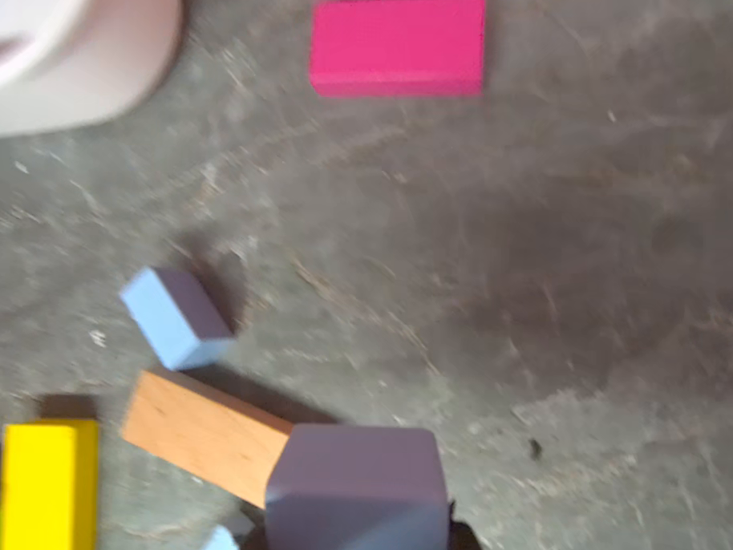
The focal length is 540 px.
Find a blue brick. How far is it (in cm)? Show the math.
Location: (166, 298)
Opposite edges: (145, 336), (208, 297)
Size in pixels = √((208 - 145)² + (336 - 297)²) = 74 px
Real size ≈ 2.5 cm
Distance from the camera = focal length × real size / size in pixels = 540 × 2.5 / 74 = 18.2 cm
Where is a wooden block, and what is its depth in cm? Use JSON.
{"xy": [192, 425], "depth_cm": 18.8}
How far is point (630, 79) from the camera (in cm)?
18.2
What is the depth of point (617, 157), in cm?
18.1
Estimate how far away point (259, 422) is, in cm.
18.4
